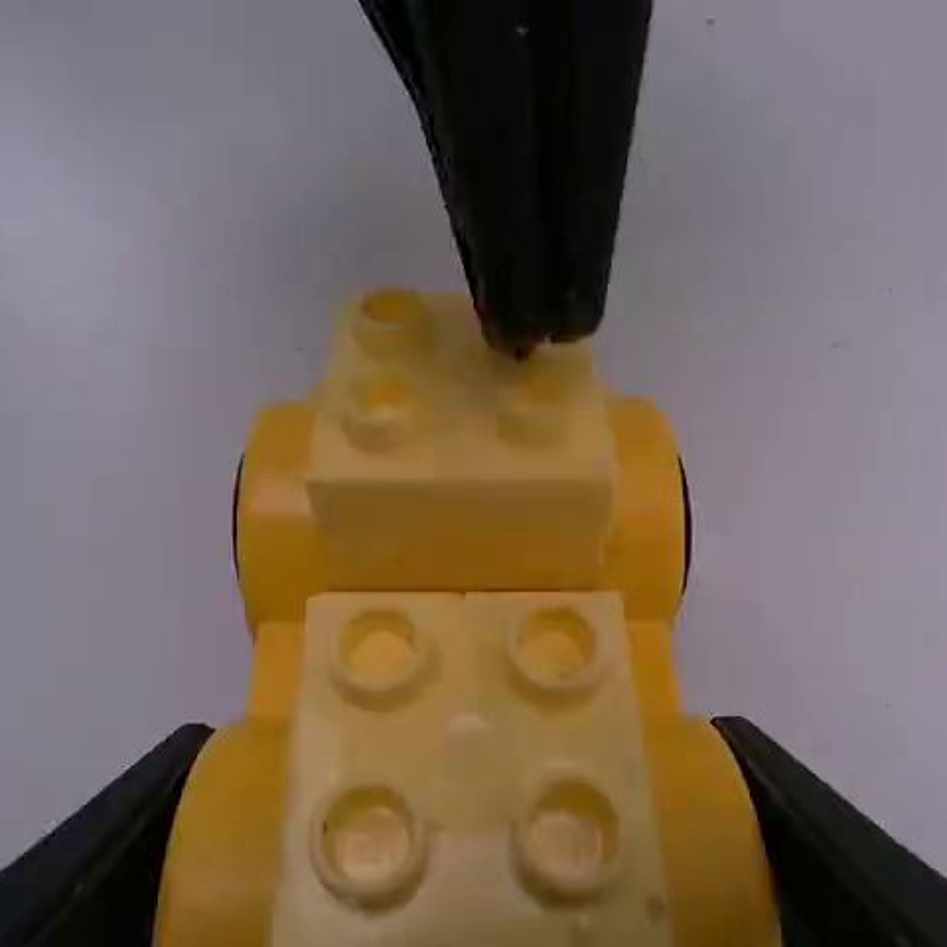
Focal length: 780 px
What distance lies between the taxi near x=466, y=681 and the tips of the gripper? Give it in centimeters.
2.8 cm.

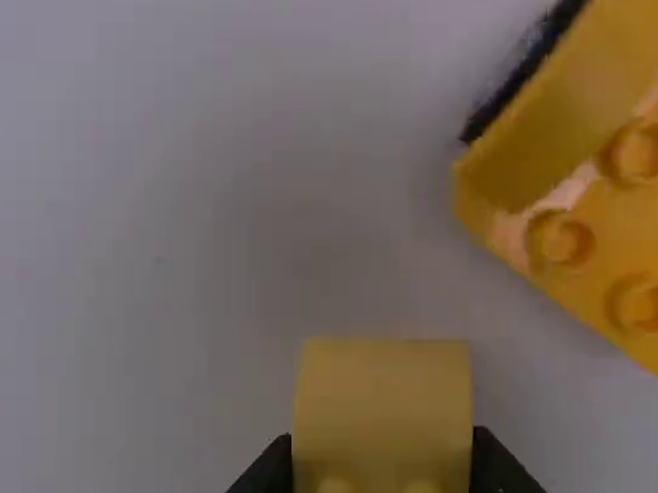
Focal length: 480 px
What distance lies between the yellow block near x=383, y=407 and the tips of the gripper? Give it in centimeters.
2.0 cm.

